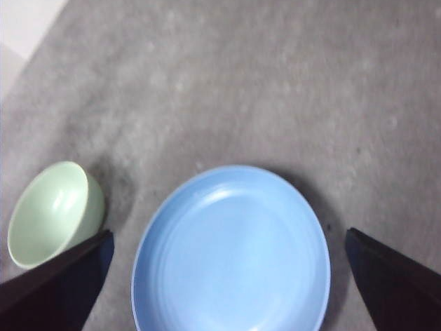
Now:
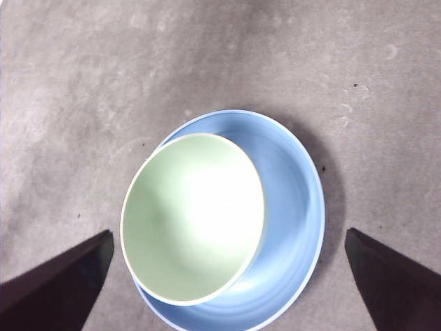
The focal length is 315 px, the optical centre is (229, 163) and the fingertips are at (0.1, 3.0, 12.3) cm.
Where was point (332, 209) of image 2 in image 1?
[337, 268]
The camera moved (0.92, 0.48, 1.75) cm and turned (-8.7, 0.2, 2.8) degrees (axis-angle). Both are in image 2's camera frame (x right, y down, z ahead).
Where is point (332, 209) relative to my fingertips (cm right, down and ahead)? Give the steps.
Match in image 1: (337, 268)
Lens distortion: small
Without the rotation = (337, 268) rotated by (8.7, -0.2, -2.8) degrees = (336, 212)
Shift in x = 336 - 332 = 4 px, too small to triangulate
Depth by eye ≈ 26.6 cm
Right of the camera = (x - centre x) * depth / focal length = (332 - 229) * 26.6 / 315 = 8.7 cm
Down from the camera = (y - centre y) * depth / focal length = (209 - 163) * 26.6 / 315 = 3.9 cm
Offset = (right, down, depth) - fingertips = (8.7, 3.9, 26.6) - (0.1, 3.0, 12.3) = (8.6, 0.9, 14.3) cm
Between the fingers? no
